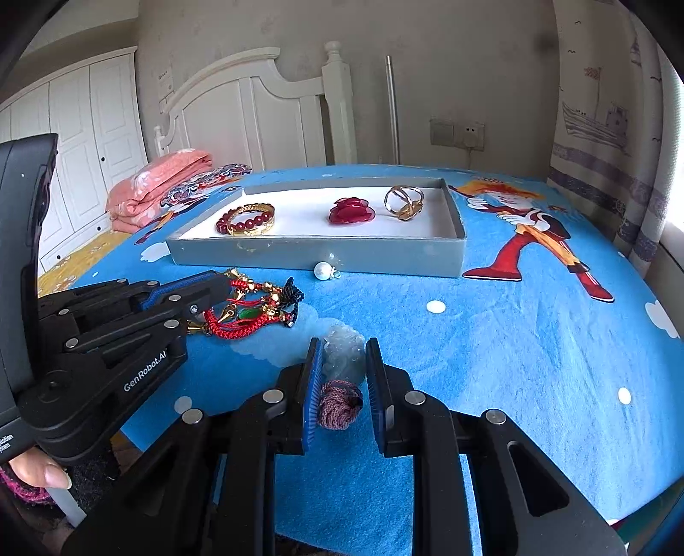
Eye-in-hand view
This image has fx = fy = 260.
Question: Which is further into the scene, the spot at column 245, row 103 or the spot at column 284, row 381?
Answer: the spot at column 245, row 103

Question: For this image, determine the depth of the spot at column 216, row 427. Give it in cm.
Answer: 6.5 cm

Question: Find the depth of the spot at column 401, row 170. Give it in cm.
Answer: 48.1 cm

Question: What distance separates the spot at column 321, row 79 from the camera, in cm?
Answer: 70.8 cm

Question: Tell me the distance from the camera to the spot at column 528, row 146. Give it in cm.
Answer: 57.2 cm

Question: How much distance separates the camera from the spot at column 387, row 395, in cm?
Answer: 7.7 cm

